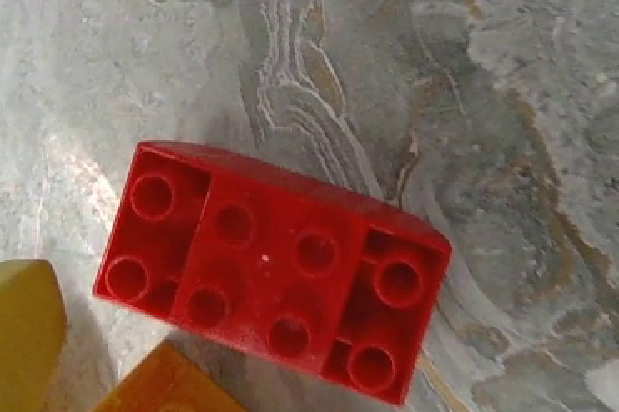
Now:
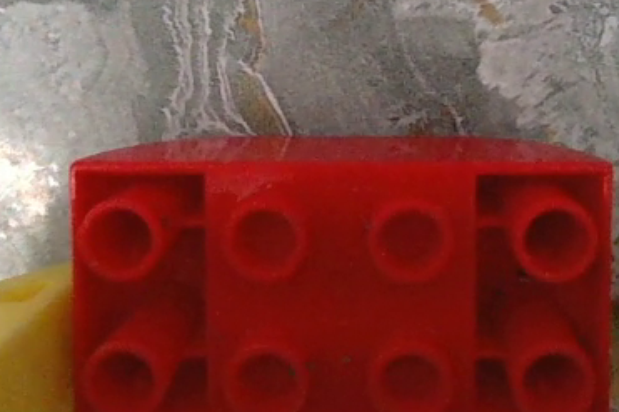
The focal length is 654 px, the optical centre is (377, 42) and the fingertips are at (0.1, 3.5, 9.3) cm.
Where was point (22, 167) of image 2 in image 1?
[166, 107]
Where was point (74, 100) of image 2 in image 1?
[200, 64]
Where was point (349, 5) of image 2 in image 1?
[382, 5]
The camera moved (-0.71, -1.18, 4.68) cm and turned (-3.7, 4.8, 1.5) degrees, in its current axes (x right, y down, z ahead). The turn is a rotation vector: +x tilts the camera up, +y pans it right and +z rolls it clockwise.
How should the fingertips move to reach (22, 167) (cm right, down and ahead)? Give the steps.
Match in image 1: (166, 107)
Lens distortion: small
Without the rotation = (166, 107) rotated by (3.7, -4.8, -1.5) degrees = (106, 72)
Parallax in y = 72 - 167 = -95 px
Pixels from centre = 72 - 42 = 30 px
Depth = (focal length · move down - pixels from centre · move ahead) / parallax = (654 · (-1.18) - 30 · 4.68) / (-95) = (-771.72 - 140.4) / (-95) = -912.12 / (-95) = 9.6 cm
Right of the camera = (x - centre x) · depth / focal length = (22 - 377) · 9.6 / 654 = -5.2 cm
Down from the camera = (y - centre y) · depth / focal length = (167 - 42) · 9.6 / 654 = 1.8 cm
Offset = (right, down, depth) - fingertips = (-5.2, 1.8, 9.6) - (0.1, 3.5, 9.3) = (-5.3, -1.7, 0.3) cm
Is that point where the fingertips would close? no
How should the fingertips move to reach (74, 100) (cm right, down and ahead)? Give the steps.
Match in image 1: (200, 64)
Lens distortion: small
Without the rotation = (200, 64) rotated by (3.7, -4.8, -1.5) degrees = (140, 27)
Parallax in y = 27 - 100 = -73 px
Pixels from centre = 27 - 42 = -15 px
Depth = (focal length · move down - pixels from centre · move ahead) / parallax = (654 · (-1.18) - (-15) · 4.68) / (-73) = (-771.72 - (-70.2)) / (-73) = -701.52 / (-73) = 9.6 cm
Right of the camera = (x - centre x) · depth / focal length = (74 - 377) · 9.6 / 654 = -4.4 cm
Down from the camera = (y - centre y) · depth / focal length = (100 - 42) · 9.6 / 654 = 0.9 cm
Offset = (right, down, depth) - fingertips = (-4.4, 0.9, 9.6) - (0.1, 3.5, 9.3) = (-4.5, -2.6, 0.3) cm
Is that point where the fingertips would close? no
